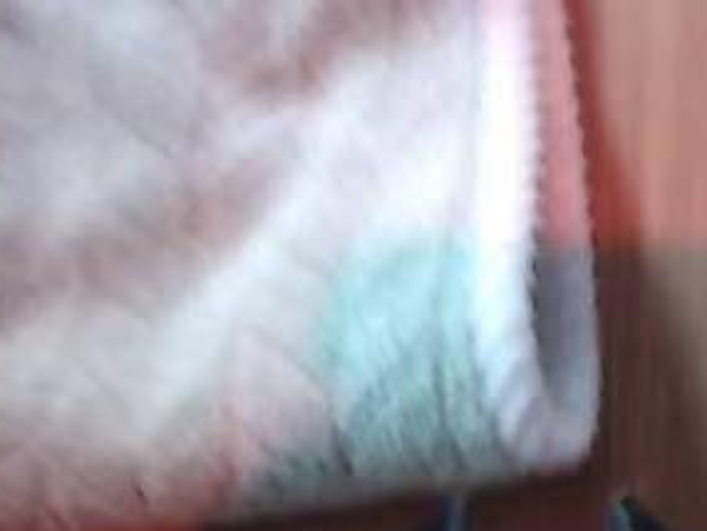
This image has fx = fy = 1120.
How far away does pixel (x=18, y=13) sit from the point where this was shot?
Close to 0.254 m.
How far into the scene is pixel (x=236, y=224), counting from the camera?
Looks like 0.233 m.
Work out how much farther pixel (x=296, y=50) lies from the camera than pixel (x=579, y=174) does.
Depth difference is 0.034 m.
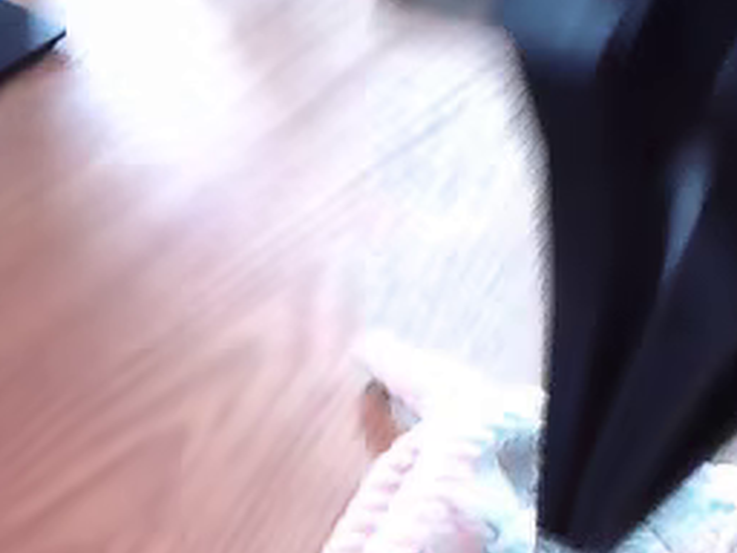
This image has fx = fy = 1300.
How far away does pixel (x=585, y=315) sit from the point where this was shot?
Close to 0.200 m.
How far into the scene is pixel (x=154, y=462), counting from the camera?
Looks like 0.332 m.
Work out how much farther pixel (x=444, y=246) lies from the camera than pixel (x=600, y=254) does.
Depth difference is 0.187 m.
